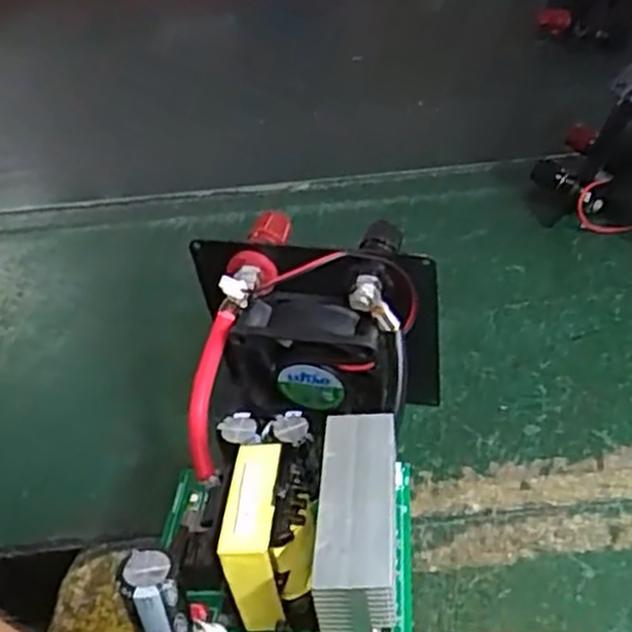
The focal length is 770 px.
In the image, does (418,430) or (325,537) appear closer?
(325,537)

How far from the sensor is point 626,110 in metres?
0.401

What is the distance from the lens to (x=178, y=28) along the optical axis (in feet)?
3.916

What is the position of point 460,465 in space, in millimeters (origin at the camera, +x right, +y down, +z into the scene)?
(60, 62, 315)

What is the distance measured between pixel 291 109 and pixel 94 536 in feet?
2.985

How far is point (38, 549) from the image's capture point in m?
0.318

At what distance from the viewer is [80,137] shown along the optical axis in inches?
51.74

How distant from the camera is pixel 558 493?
29.8 cm

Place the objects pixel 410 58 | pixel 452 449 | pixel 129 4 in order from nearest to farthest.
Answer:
1. pixel 452 449
2. pixel 410 58
3. pixel 129 4

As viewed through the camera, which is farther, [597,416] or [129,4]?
[129,4]

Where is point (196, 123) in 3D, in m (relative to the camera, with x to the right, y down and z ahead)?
(-0.179, -0.290, 1.196)

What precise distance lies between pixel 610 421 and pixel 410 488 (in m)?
0.092

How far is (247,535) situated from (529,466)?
132 mm

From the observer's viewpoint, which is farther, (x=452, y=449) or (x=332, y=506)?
(x=452, y=449)

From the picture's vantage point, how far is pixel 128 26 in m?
1.227

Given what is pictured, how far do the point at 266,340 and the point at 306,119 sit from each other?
847 mm

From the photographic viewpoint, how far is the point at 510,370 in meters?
0.356

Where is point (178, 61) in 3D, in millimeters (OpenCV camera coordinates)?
(-204, -381, 1193)

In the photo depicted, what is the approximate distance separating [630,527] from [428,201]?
0.258 meters

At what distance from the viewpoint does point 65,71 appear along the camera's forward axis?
1291mm

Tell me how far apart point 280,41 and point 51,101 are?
40.8cm

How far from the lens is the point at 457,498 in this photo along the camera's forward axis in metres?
0.302

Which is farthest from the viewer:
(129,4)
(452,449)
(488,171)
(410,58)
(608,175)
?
(129,4)
